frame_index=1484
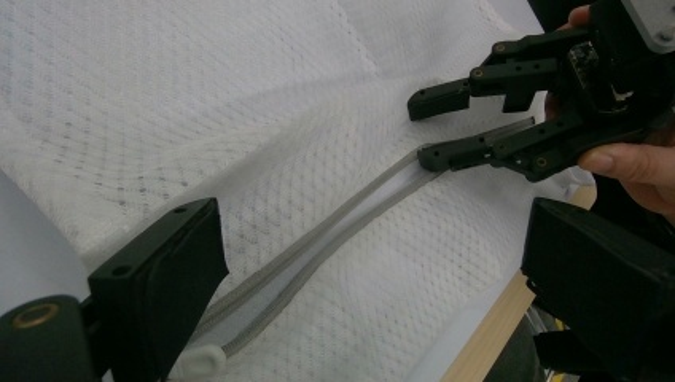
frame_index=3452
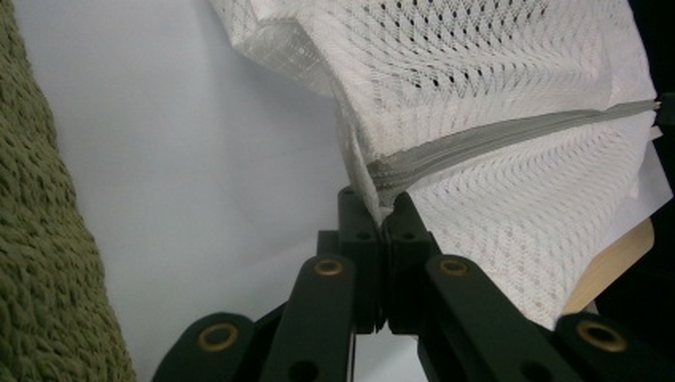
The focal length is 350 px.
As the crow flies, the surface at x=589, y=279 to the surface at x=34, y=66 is 0.408 m.
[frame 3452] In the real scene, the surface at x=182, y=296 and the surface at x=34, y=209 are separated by 0.072 m, point to point.
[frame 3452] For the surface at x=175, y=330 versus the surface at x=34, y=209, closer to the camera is the surface at x=34, y=209.
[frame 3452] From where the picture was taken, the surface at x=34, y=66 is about 0.138 m away.
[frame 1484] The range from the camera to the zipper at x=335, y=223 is 0.192 m.
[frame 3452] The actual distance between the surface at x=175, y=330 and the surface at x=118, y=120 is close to 0.095 m.
